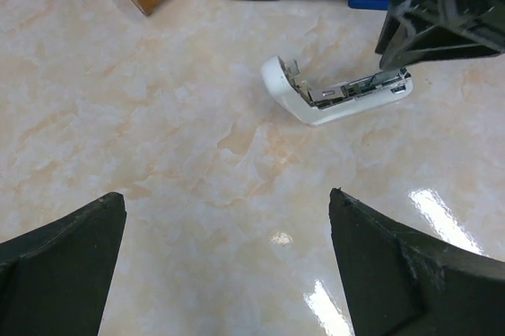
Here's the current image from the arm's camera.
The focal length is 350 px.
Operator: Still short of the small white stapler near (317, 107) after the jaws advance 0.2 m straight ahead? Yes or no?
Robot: no
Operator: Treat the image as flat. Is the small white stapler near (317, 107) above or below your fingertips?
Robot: above
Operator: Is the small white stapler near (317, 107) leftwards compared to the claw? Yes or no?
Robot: no
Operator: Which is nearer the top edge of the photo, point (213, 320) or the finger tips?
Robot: the finger tips
